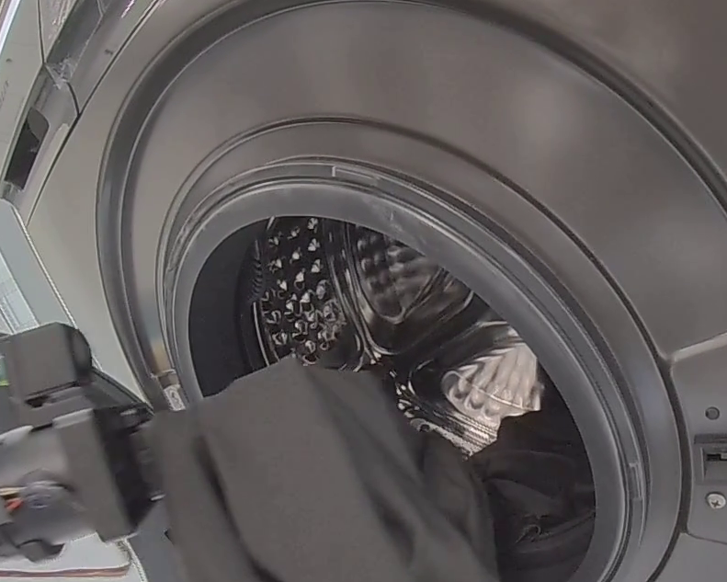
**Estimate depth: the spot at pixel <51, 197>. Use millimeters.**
343

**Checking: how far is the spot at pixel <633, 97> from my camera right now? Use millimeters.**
118

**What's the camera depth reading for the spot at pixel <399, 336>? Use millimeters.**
617

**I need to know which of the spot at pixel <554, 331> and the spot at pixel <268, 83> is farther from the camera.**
spot at pixel <268, 83>

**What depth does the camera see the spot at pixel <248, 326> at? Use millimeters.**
367

